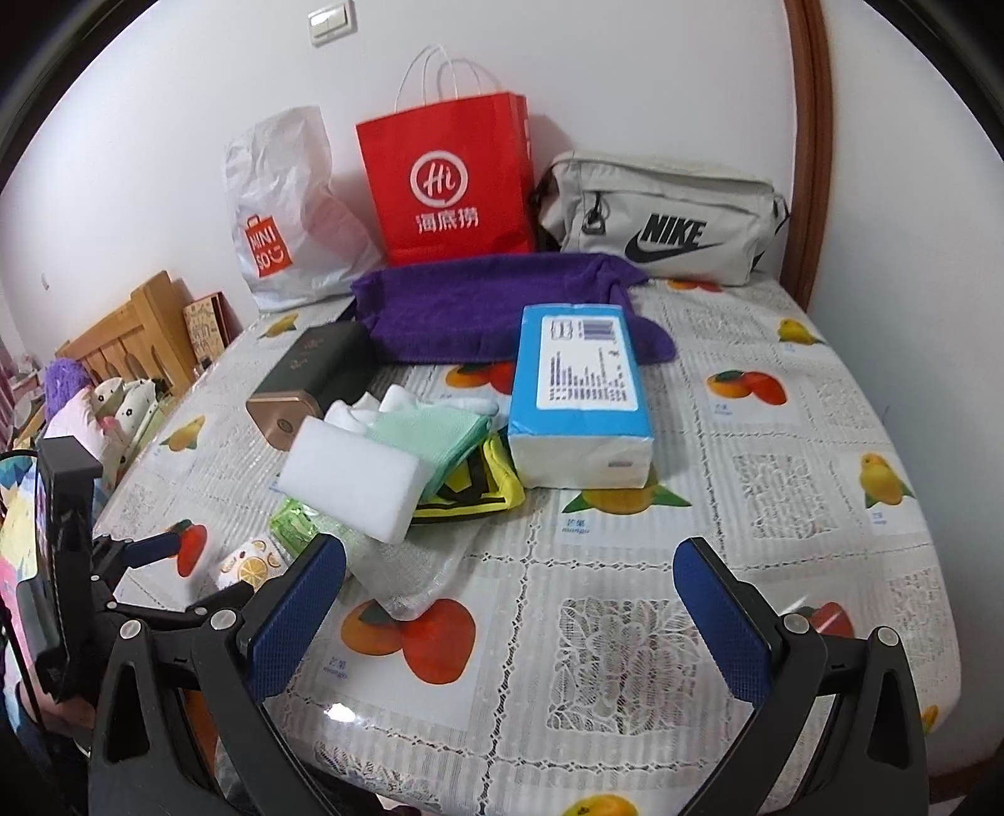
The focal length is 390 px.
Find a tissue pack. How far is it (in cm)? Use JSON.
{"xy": [580, 429], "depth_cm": 22.5}
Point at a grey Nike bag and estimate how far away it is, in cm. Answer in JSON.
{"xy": [678, 219], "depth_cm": 42.9}
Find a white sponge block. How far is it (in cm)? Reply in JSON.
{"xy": [364, 483], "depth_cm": 19.5}
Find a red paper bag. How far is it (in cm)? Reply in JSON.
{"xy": [447, 168], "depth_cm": 44.1}
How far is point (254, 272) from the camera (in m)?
0.50
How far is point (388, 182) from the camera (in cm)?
46.5
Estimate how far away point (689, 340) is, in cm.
37.8
